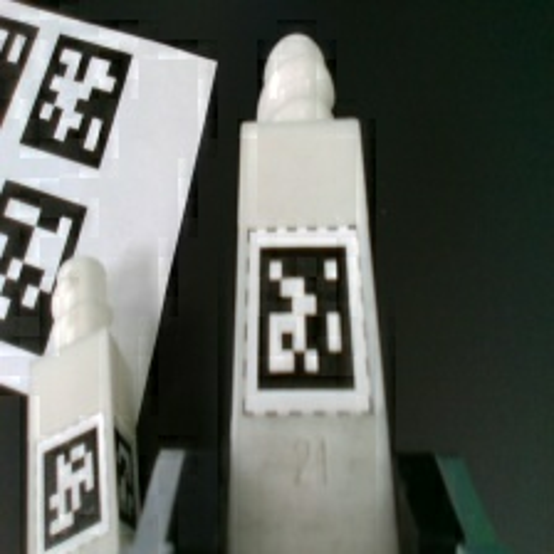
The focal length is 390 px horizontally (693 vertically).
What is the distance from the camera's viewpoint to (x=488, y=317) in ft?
0.622

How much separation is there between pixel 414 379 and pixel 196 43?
0.162m

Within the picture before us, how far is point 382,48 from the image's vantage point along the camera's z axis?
0.770 feet

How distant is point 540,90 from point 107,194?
24.5 cm

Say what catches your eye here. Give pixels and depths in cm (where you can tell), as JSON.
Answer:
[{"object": "marker board", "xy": [87, 149], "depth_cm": 21.1}, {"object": "white leg", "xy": [302, 298]}]

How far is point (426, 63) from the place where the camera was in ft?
0.761

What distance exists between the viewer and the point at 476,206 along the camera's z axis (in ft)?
0.677

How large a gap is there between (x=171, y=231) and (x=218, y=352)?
0.045 meters

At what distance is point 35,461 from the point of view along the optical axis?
0.458 feet

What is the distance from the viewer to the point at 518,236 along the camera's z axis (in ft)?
0.662

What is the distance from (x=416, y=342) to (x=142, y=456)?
0.421ft

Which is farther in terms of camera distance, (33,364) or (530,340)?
(530,340)

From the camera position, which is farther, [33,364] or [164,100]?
[164,100]

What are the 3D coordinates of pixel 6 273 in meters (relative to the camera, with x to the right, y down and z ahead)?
(-0.134, 0.000, 0.190)

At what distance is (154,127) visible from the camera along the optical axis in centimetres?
21.6

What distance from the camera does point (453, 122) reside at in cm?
22.1

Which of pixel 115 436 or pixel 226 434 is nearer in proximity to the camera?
pixel 115 436

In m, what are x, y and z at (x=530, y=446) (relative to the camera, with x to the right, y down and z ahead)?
(0.110, 0.043, 0.173)
